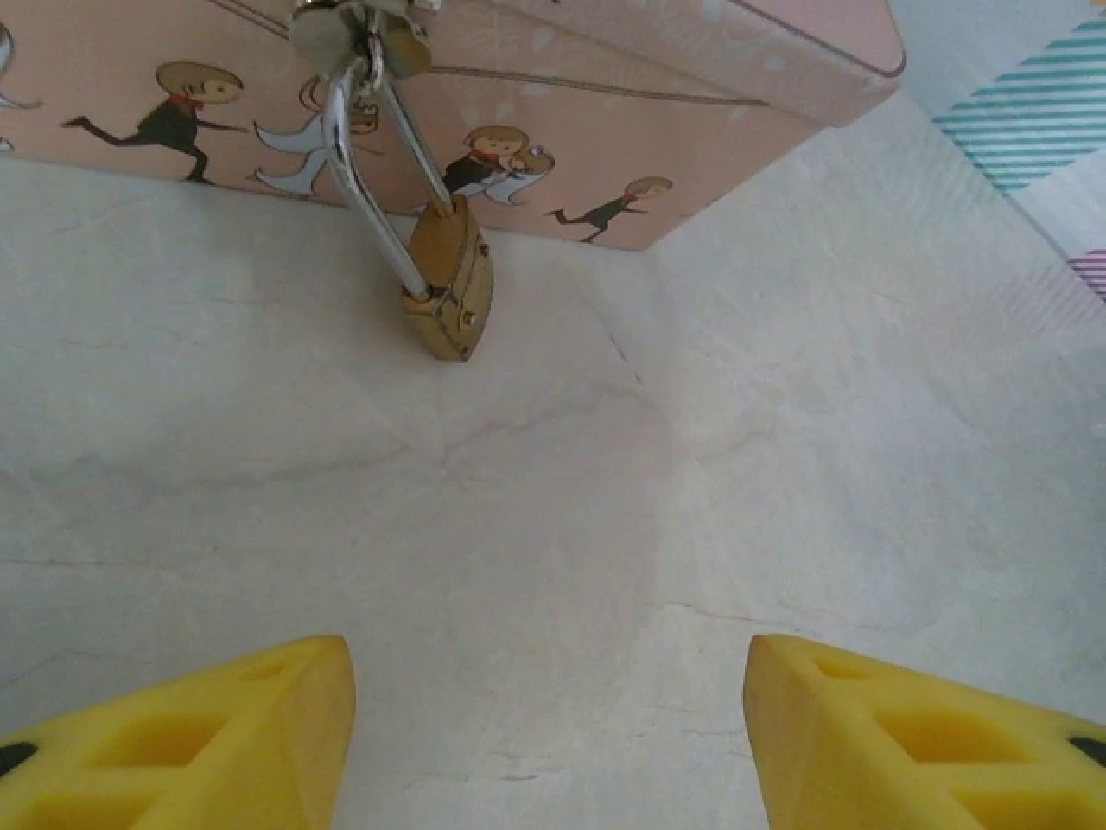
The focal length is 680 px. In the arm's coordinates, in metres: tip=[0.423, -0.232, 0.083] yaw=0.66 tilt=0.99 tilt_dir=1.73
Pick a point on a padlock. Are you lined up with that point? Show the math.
Padlock: pixel (453, 286)
Spot straight below the gripper: (376, 676)
Offset right in the picture ≈ -0.001 m
Offset up in the picture ≈ 0.077 m
Picture right, in the arm's axes = (cos(yaw), sin(yaw)) = (cos(0.66), sin(0.66)) = (0.790, 0.613)
Picture up, in the arm's axes = (-sin(yaw), cos(yaw)) = (-0.613, 0.790)
Move = offset right × picture right + offset up × picture up = -0.001 × (0.790, 0.613) + 0.077 × (-0.613, 0.790) = (-0.048, 0.060) m
New position = tip + move = (0.423, -0.232) + (-0.048, 0.060) = (0.375, -0.172) m
Distance to move = √((-0.048)² + 0.060²) = 0.077 m
Lined up (within 0.02 m)? 0.077 ≥ 0.02, so no
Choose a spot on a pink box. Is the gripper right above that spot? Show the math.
Pink box: pixel (692, 71)
Spot straight below the gripper: (376, 676)
Offset right in the picture ≈ 0.021 m
Offset up in the picture ≈ 0.107 m
Picture right, in the arm's axes = (cos(yaw), sin(yaw)) = (cos(0.66), sin(0.66)) = (0.790, 0.613)
Picture up, in the arm's axes = (-sin(yaw), cos(yaw)) = (-0.613, 0.790)
Move = offset right × picture right + offset up × picture up = 0.021 × (0.790, 0.613) + 0.107 × (-0.613, 0.790) = (-0.049, 0.097) m
New position = tip + move = (0.423, -0.232) + (-0.049, 0.097) = (0.374, -0.135) m
Distance to move = √((-0.049)² + 0.097²) = 0.109 m
Lined up (within 0.02 m)? 0.109 ≥ 0.02, so no
